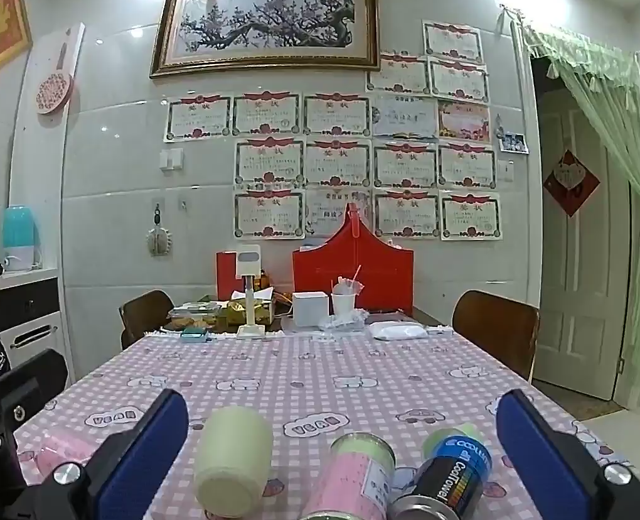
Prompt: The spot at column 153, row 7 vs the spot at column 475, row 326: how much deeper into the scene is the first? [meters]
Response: The spot at column 153, row 7 sits 0.33 meters further back.

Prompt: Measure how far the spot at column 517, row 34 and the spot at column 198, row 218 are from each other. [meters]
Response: Approximately 1.69 meters.

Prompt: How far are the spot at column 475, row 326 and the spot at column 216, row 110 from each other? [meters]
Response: approx 1.26 meters

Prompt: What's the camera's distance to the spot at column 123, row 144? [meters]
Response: 1.45 meters or so.

